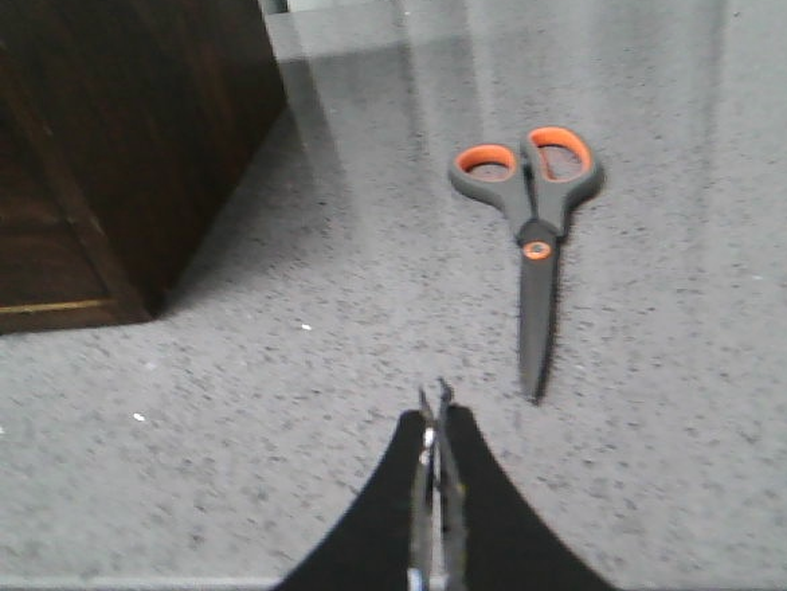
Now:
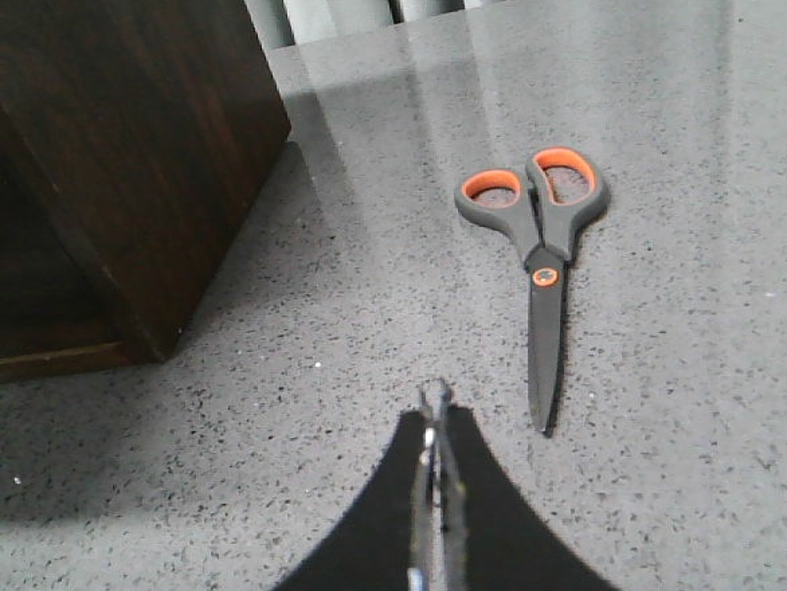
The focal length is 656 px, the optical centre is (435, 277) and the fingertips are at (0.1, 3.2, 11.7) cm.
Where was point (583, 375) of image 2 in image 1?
[572, 347]
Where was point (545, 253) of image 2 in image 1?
[538, 228]
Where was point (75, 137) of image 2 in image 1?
[70, 81]
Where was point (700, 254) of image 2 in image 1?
[690, 236]
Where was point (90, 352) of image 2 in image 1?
[74, 307]
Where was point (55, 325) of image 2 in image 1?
[39, 276]
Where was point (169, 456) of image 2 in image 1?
[154, 410]
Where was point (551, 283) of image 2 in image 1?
[543, 257]
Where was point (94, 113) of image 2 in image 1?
[91, 58]
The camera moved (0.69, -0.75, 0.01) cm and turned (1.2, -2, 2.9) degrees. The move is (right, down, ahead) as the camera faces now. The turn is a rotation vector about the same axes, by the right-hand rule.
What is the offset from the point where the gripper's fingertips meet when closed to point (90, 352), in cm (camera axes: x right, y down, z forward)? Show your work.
Match in image 1: (74, 307)
Lens distortion: small
Corrected for the turn = (74, 307) rotated by (-1.2, 2, -2.9) degrees = (105, 337)
Disparity in x = 105 - 90 = 15 px
Pixels from centre = 105 - 435 = -330 px
Depth = (focal length · move right - pixels from centre · move ahead) / disparity = (656 · 0.69 - (-330) · 0.01) / 15 = (452.64 - (-3.3)) / 15 = 455.94 / 15 = 30.4 cm
Right of the camera ≈ -15.8 cm
Down from the camera ≈ 3.4 cm
Offset = (right, down, depth) - fingertips = (-15.8, 3.4, 30.4) - (0.1, 3.2, 11.7) = (-15.9, 0.2, 18.7) cm
Is that point where the fingertips would close? no
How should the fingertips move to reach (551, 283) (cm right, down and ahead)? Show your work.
Match in image 1: (543, 257)
Lens distortion: small
Corrected for the turn = (543, 257) rotated by (-1.2, 2, -2.9) degrees = (566, 265)
Disparity in y = 265 - 283 = -18 px
Pixels from centre = 265 - 277 = -12 px
Depth = (focal length · move down - pixels from centre · move ahead) / disparity = (656 · (-0.75) - (-12) · 0.01) / (-18) = (-492 - (-0.12)) / (-18) = -491.88 / (-18) = 27.3 cm
Right of the camera = (x - centre x) · depth / focal length = (551 - 435) · 27.3 / 656 = 4.8 cm
Down from the camera = (y - centre y) · depth / focal length = (283 - 277) · 27.3 / 656 = 0.2 cm
Offset = (right, down, depth) - fingertips = (4.8, 0.2, 27.3) - (0.1, 3.2, 11.7) = (4.7, -3.0, 15.6) cm
Is that point where the fingertips would close? no
